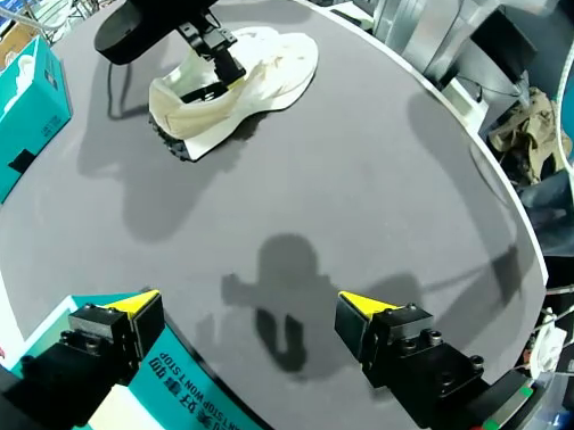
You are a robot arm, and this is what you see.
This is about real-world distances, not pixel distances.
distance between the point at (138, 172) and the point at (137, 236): 10 centimeters
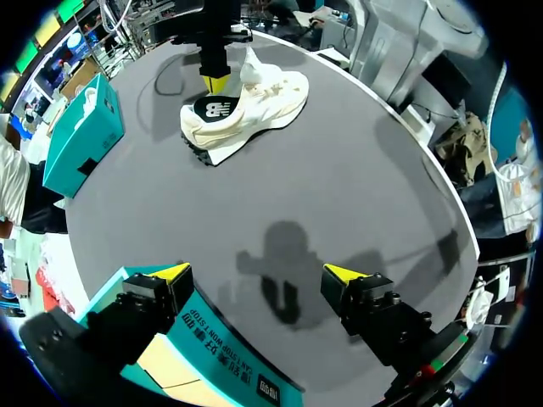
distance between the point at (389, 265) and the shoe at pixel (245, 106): 38 centimeters
